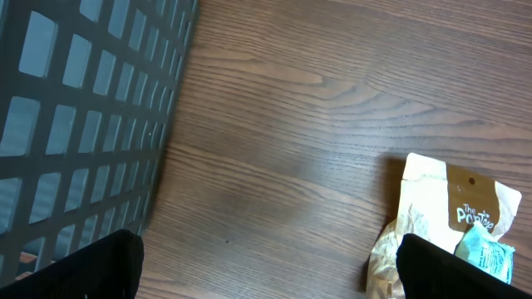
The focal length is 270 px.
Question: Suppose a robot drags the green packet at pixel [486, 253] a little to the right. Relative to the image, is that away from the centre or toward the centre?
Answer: away from the centre

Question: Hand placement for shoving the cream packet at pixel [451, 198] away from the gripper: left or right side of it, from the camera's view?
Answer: left

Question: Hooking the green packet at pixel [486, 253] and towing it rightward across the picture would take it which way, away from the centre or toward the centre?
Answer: away from the centre

